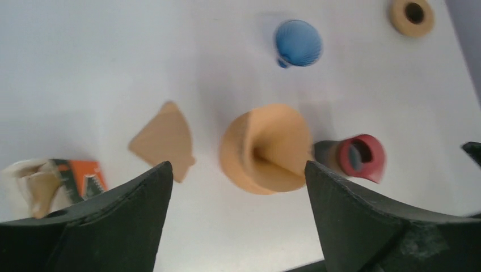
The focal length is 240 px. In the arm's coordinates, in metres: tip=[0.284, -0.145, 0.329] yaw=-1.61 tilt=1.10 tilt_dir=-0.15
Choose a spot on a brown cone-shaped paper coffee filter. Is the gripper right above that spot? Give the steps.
Brown cone-shaped paper coffee filter: at (266, 144)
Going straight down, the gripper lands at: (205, 181)
Offset right in the image ≈ 0.073 m
Offset up in the image ≈ 0.045 m
Image right, in the arm's axes = (cos(yaw), sin(yaw)) = (cos(-1.61), sin(-1.61)) = (-0.039, -0.999)
Image up, in the arm's axes = (-sin(yaw), cos(yaw)) = (0.999, -0.039)
Move = offset right × image right + offset up × image up = 0.073 × (-0.039, -0.999) + 0.045 × (0.999, -0.039) = (0.042, -0.075) m
New position = tip + move = (0.284, -0.145) + (0.042, -0.075) = (0.326, -0.220) m
Length of the move = √(0.042² + (-0.075)²) = 0.086 m
Lined up (within 0.02 m)? 0.086 ≥ 0.02, so no
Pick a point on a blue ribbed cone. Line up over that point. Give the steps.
Blue ribbed cone: at (298, 41)
Going straight down, the gripper lands at: (205, 181)
Offset right in the image ≈ 0.172 m
Offset up in the image ≈ 0.272 m
Image right, in the arm's axes = (cos(yaw), sin(yaw)) = (cos(-1.61), sin(-1.61)) = (-0.039, -0.999)
Image up, in the arm's axes = (-sin(yaw), cos(yaw)) = (0.999, -0.039)
Move = offset right × image right + offset up × image up = 0.172 × (-0.039, -0.999) + 0.272 × (0.999, -0.039) = (0.265, -0.182) m
New position = tip + move = (0.284, -0.145) + (0.265, -0.182) = (0.549, -0.327) m
Length of the move = √(0.265² + (-0.182)²) = 0.321 m
Lined up before moving (within 0.02 m)? 0.321 ≥ 0.02, so no
